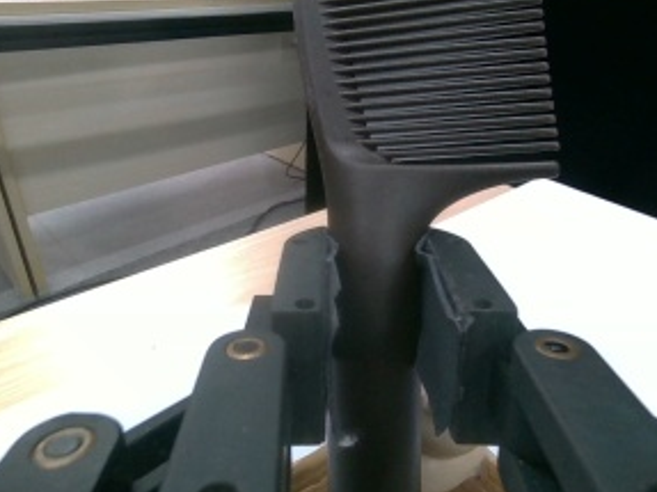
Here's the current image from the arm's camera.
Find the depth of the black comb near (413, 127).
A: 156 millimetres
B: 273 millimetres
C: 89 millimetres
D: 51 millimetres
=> C
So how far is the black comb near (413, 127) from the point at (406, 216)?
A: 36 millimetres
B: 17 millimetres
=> B
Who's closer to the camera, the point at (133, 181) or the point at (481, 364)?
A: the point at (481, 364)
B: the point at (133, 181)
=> A
